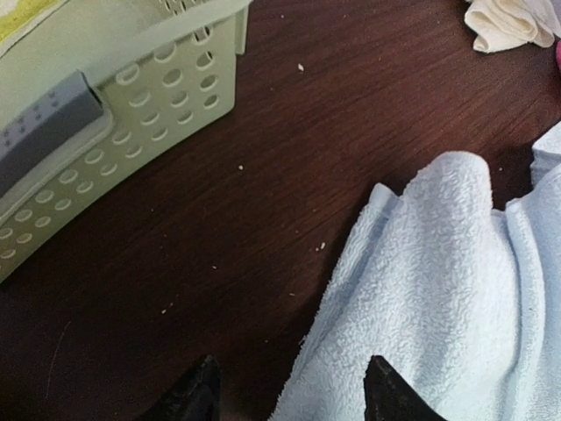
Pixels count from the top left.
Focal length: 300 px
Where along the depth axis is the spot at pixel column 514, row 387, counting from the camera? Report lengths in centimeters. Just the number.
12.4
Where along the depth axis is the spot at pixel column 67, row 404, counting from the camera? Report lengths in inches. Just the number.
4.3
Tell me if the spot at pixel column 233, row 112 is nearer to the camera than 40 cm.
yes
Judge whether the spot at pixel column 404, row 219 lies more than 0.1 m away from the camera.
yes
